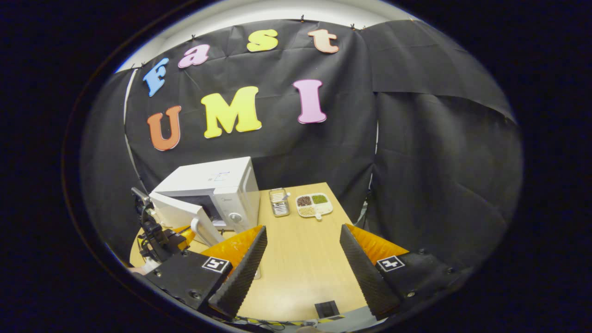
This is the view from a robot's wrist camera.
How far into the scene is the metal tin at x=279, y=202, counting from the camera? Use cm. About 63.9 cm from the camera.
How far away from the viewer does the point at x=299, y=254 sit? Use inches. It's roughly 17.2 in from the lens.
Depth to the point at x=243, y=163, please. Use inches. 24.1 in.
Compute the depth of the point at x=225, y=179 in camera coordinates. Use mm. Close to 474 mm.
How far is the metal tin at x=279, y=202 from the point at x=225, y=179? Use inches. approx 10.5 in
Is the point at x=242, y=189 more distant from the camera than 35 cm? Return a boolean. true
